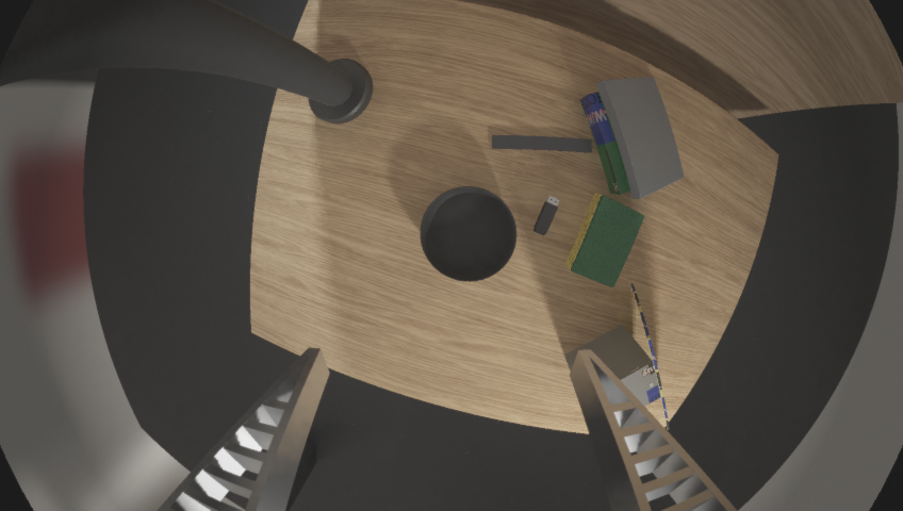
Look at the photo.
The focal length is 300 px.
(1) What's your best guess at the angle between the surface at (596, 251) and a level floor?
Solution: 0°
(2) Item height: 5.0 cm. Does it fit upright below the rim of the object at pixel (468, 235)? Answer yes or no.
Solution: no
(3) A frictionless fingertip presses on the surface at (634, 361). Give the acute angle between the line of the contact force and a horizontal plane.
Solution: 0°
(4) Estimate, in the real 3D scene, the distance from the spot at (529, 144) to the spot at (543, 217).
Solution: 9.1 cm
